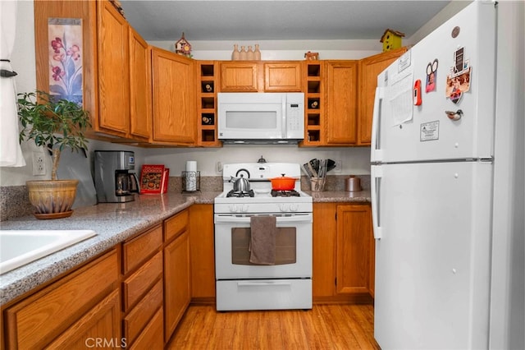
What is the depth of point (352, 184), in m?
2.590
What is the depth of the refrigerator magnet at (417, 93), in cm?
118.3
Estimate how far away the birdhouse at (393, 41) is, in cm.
235.7
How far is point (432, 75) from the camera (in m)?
1.100
